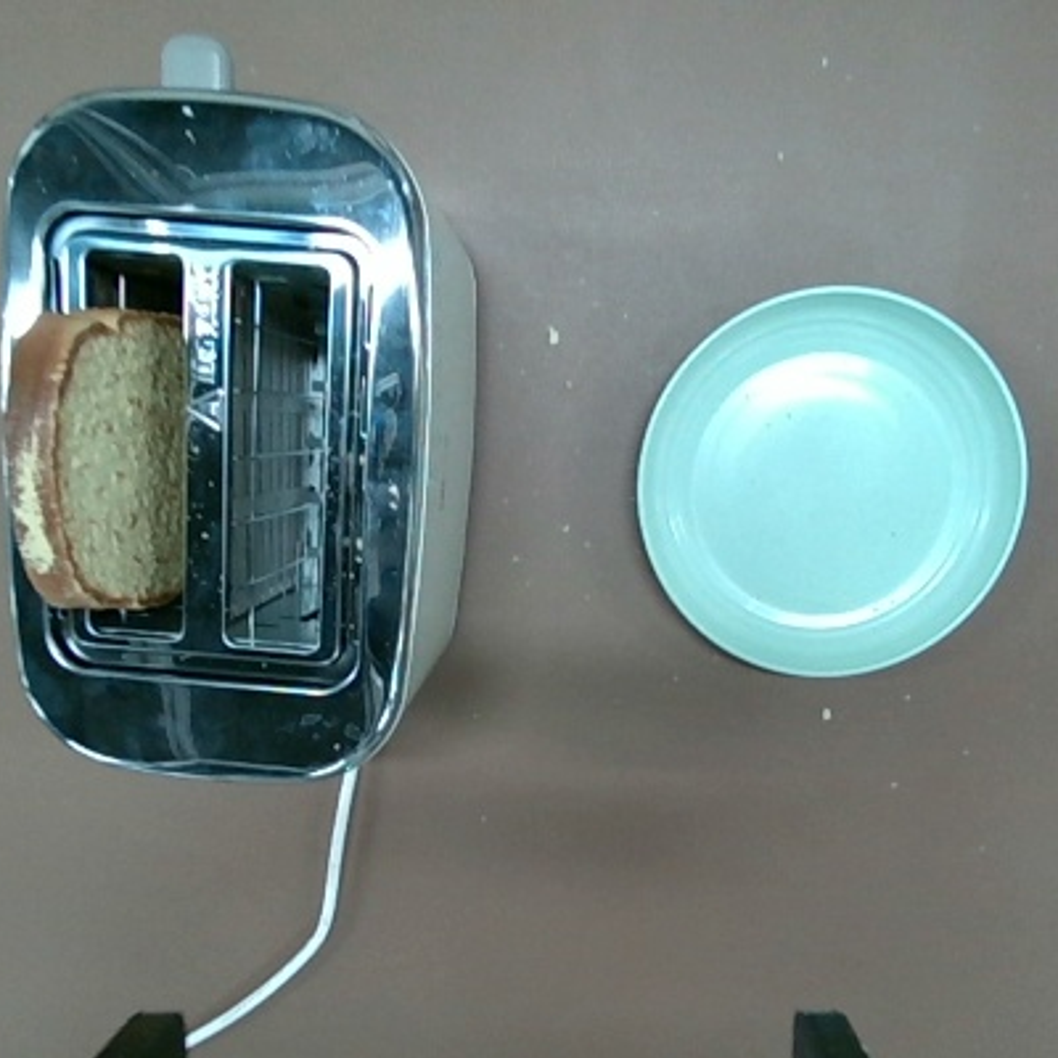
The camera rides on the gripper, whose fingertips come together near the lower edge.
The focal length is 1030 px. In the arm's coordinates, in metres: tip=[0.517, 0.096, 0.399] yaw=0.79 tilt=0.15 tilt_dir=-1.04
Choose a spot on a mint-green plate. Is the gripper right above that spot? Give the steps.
Mint-green plate: pixel (834, 477)
Going straight down, the gripper lands at: (569, 586)
Gap right in the image ≈ 0.140 m
Gap up in the image ≈ 0.057 m
Image right, in the arm's axes = (cos(yaw), sin(yaw)) = (cos(0.79), sin(0.79)) = (0.704, 0.710)
Image up, in the arm's axes = (-sin(yaw), cos(yaw)) = (-0.710, 0.704)
Move = gap right × image right + gap up × image up = 0.140 × (0.704, 0.710) + 0.057 × (-0.710, 0.704) = (0.058, 0.140) m
Goal = tip + move = (0.517, 0.096) + (0.058, 0.140) = (0.575, 0.236) m
Distance to move = √(0.058² + 0.140²) = 0.152 m
Lined up (within 0.02 m)? 0.152 ≥ 0.02, so no
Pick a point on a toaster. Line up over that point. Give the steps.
Toaster: pixel (223, 160)
Going straight down, the gripper lands at: (569, 586)
Gap right in the image ≈ -0.109 m
Gap up in the image ≈ 0.182 m
Image right, in the arm's axes = (cos(yaw), sin(yaw)) = (cos(0.79), sin(0.79)) = (0.704, 0.710)
Image up, in the arm's axes = (-sin(yaw), cos(yaw)) = (-0.710, 0.704)
Move = gap right × image right + gap up × image up = -0.109 × (0.704, 0.710) + 0.182 × (-0.710, 0.704) = (-0.206, 0.051) m
Goal = tip + move = (0.517, 0.096) + (-0.206, 0.051) = (0.311, 0.147) m
Distance to move = √((-0.206)² + 0.051²) = 0.212 m
Lined up before the move (within 0.02 m)? 0.212 ≥ 0.02, so no
